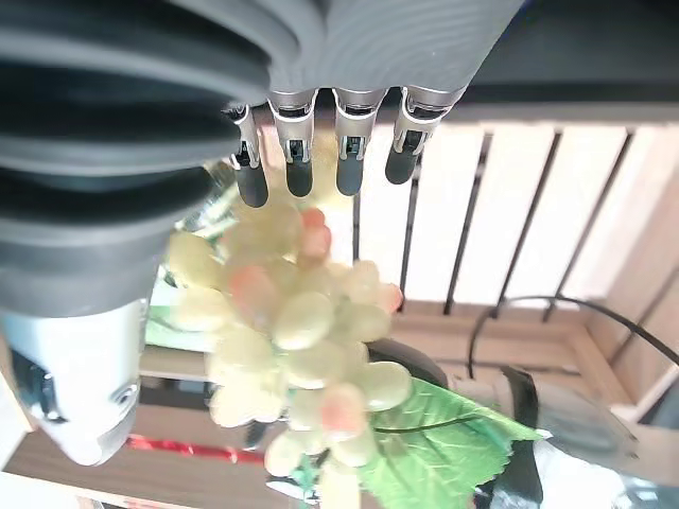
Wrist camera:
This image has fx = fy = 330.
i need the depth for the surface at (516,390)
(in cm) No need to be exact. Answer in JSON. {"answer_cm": 26}
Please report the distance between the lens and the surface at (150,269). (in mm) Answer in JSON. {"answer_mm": 70}
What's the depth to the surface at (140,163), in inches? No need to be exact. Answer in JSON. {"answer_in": 2}
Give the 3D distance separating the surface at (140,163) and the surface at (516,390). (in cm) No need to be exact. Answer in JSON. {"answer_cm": 29}
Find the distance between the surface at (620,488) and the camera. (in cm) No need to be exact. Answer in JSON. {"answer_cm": 22}
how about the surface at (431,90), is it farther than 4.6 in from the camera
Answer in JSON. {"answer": false}
